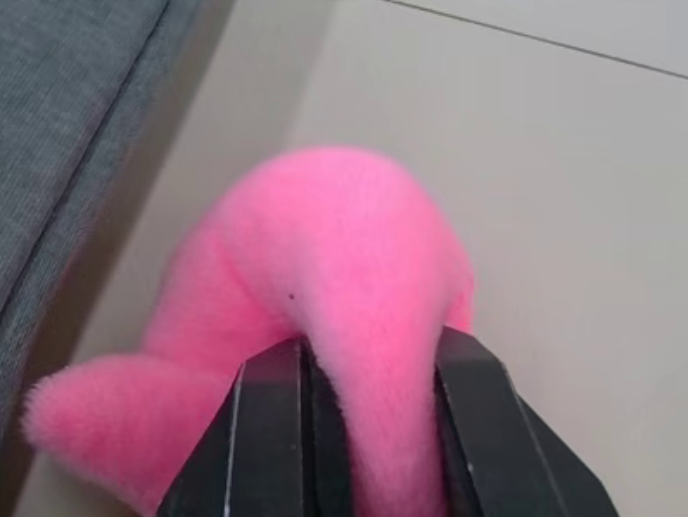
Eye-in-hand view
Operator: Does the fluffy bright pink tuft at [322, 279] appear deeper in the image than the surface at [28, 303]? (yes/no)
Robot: No
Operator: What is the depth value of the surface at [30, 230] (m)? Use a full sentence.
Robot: The estimated depth of the surface at [30, 230] from the camera is 0.104m.
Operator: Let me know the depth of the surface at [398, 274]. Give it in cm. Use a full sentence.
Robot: In this image, the depth of the surface at [398, 274] is roughly 7.5cm.
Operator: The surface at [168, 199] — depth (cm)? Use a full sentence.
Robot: The camera is separated from the surface at [168, 199] by 15.7cm.
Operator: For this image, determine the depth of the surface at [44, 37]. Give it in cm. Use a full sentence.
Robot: Seen from the camera, the surface at [44, 37] lies at a depth of 12.7cm.
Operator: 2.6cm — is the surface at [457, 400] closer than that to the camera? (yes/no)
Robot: No
